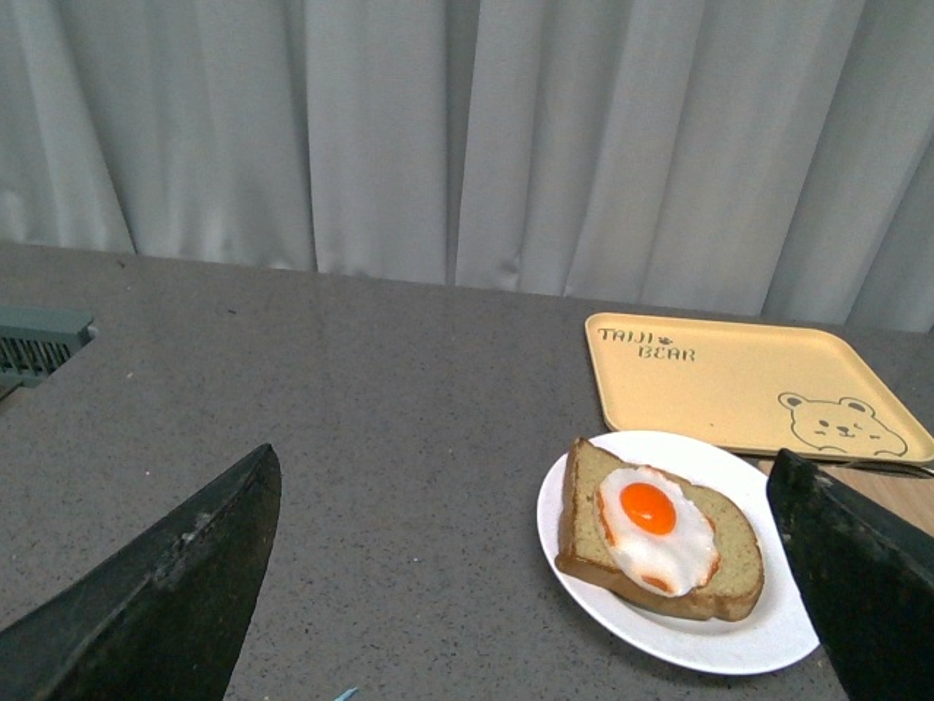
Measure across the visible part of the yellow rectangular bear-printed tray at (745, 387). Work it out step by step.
Physical size: about 31.5 cm
Edge pixels: (596, 377), (897, 400)
Size in pixels = sqrt((897 - 596)^2 + (400 - 377)^2) = 302 px
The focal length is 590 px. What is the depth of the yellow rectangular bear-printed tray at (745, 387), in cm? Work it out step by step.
Depth = focal length * physical size / size in pixels = 590 * 31.5 / 302 = 61.5 cm
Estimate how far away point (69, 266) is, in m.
0.756
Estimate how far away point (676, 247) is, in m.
0.710
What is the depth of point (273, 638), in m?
0.353
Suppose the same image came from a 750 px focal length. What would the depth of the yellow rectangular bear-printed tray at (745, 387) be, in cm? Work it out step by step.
Depth = focal length * physical size / size in pixels = 750 * 31.5 / 302 = 78.2 cm
